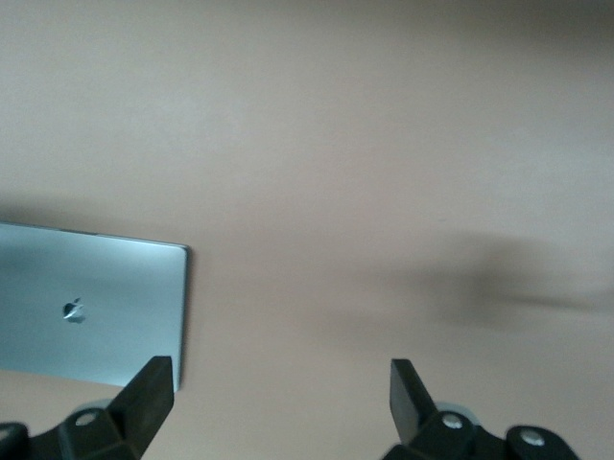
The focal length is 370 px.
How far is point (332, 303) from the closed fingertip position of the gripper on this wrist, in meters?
0.34

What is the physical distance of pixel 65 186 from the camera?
0.49 m

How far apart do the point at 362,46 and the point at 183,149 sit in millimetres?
261

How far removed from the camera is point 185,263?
492 mm

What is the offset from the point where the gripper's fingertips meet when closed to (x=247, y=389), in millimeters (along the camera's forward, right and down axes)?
(354, -75, 162)

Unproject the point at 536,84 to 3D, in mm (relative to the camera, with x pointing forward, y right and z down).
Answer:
(455, 281, -182)

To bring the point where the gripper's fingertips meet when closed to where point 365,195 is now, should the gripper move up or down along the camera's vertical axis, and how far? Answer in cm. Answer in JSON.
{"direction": "up", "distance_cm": 10.6}

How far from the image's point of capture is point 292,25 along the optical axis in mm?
458

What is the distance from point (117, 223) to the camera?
498 mm

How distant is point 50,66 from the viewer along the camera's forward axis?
0.48 m

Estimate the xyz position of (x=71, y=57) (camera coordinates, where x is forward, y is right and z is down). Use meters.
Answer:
(0.474, -0.307, -0.224)

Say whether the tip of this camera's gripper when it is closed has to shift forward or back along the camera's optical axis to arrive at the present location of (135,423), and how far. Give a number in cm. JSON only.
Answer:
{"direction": "back", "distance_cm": 4.6}

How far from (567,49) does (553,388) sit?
0.44m

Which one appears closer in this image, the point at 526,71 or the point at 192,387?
the point at 526,71

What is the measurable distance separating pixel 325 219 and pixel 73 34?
401 mm

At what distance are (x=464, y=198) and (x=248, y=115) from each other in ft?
0.97

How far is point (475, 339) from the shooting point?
49.6 cm

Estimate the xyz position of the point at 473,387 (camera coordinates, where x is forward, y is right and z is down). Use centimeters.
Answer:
(50.4, 22.4, 21.4)

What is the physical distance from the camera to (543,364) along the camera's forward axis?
1.629 ft

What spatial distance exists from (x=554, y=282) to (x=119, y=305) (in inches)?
22.92

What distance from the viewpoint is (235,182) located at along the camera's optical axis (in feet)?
1.59

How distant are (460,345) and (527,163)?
9.95 inches

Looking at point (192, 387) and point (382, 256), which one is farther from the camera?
point (192, 387)

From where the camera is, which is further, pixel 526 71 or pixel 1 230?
pixel 1 230

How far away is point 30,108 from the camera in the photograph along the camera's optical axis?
0.48 m
